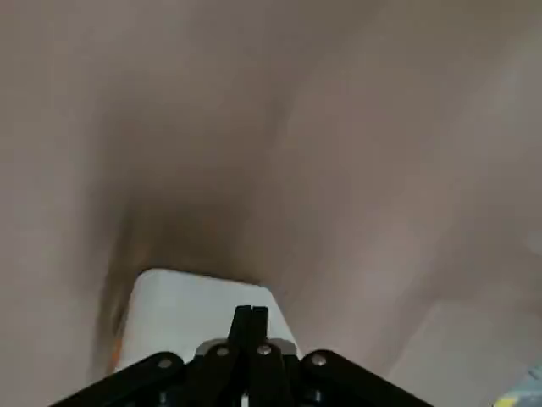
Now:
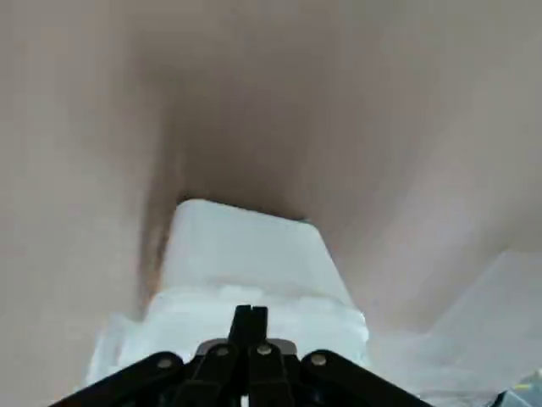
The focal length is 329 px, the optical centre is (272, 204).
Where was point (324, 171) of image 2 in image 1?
[275, 239]
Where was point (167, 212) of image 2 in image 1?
[127, 284]
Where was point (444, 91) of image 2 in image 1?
[370, 171]
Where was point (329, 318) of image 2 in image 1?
hidden
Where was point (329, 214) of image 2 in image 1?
[281, 277]
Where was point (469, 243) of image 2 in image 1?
[408, 295]
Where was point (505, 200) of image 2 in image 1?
[432, 255]
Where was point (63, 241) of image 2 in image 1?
[15, 319]
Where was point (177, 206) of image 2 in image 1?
[138, 277]
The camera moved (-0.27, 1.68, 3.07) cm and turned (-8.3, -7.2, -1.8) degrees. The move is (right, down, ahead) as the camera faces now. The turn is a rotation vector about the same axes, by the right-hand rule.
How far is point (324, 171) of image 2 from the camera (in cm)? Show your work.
In image 1: (275, 239)
Lens distortion: small
With the camera's turn undone = (275, 239) rotated by (8.3, 7.2, 1.8) degrees = (316, 192)
Parallax in y = 192 - 171 = 21 px
Pixels from centre = 192 - 204 = -12 px
Depth = (focal length * move down - pixels from centre * move ahead) / parallax = (329 * 1.68 - (-12) * 3.07) / 21 = (552.72 - (-36.84)) / 21 = 589.56 / 21 = 28.1 cm
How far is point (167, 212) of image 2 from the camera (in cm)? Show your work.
In image 1: (127, 284)
Lens distortion: small
With the camera's turn undone = (127, 284) rotated by (8.3, 7.2, 1.8) degrees = (175, 229)
Parallax in y = 229 - 212 = 17 px
Pixels from centre = 229 - 204 = 25 px
Depth = (focal length * move down - pixels from centre * move ahead) / parallax = (329 * 1.68 - 25 * 3.07) / 17 = (552.72 - 76.75) / 17 = 475.97 / 17 = 28.0 cm
